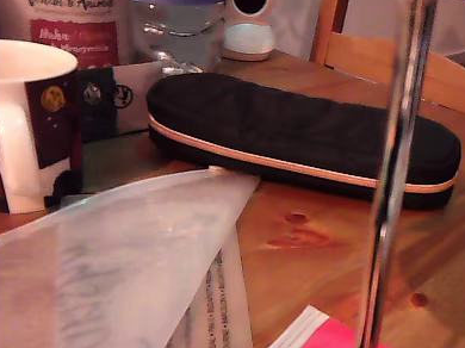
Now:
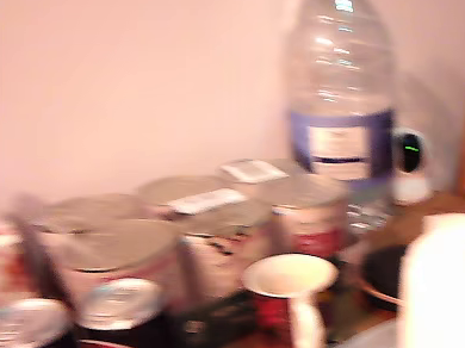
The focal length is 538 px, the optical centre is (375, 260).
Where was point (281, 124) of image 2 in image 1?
out of view
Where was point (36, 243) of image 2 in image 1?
out of view
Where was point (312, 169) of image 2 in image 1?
out of view
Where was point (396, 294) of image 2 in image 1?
[198, 132]
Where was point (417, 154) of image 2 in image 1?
out of view
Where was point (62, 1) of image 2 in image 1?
out of view
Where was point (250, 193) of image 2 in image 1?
out of view
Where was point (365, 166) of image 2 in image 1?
out of view
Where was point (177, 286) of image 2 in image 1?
out of view
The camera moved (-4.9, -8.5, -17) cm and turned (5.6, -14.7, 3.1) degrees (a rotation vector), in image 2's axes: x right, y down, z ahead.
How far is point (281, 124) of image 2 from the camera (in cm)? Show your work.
Match in image 1: out of view, so can't triangulate
Estimated depth ~ 77.9 cm
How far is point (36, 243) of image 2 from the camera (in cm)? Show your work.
Match in image 1: out of view, so can't triangulate
Estimated depth ~ 53.7 cm
